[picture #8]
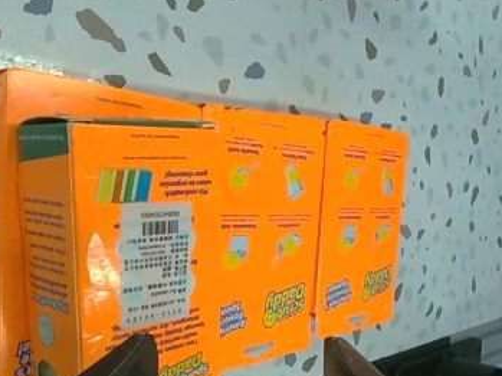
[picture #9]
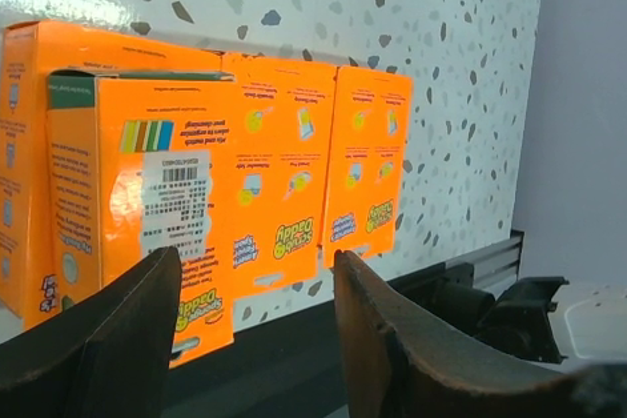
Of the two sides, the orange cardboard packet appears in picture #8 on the right.
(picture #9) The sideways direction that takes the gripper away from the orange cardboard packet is right.
